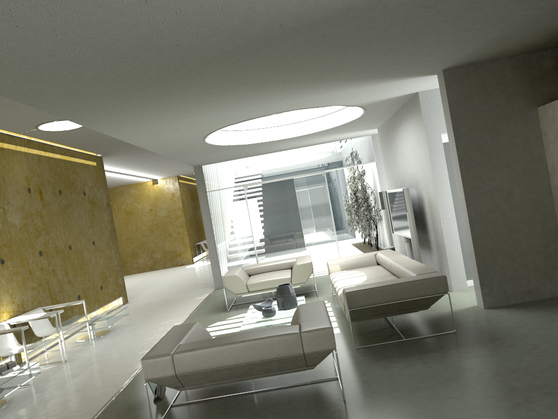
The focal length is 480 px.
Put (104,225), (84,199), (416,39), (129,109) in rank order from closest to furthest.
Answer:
(416,39)
(129,109)
(84,199)
(104,225)

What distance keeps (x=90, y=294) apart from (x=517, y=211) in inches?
289

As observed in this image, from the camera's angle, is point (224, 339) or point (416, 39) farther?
point (416, 39)

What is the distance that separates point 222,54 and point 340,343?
3141 mm

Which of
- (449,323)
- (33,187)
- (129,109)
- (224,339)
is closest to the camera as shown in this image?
(224,339)

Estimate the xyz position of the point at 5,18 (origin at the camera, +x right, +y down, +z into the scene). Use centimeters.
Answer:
(-139, -97, 244)

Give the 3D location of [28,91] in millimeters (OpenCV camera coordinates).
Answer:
(-1879, -886, 3627)

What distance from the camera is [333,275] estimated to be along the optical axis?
6952 mm

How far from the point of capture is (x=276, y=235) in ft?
34.2

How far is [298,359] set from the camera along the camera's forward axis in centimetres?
366

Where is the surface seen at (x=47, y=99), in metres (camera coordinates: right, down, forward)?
(-1.87, -0.89, 3.91)

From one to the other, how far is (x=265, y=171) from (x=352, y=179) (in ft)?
9.08

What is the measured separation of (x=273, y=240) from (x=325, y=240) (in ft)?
3.66

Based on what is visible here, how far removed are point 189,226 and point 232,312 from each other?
11.1m

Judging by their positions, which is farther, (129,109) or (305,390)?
(129,109)

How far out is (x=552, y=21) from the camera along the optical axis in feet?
13.8

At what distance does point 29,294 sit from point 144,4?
5.87 m

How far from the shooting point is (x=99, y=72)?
11.5 ft

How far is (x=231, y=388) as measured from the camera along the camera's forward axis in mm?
4304

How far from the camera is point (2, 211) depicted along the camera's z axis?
679 cm

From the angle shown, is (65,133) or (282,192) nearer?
(65,133)

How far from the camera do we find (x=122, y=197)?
1780 cm

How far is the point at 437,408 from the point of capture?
10.7ft
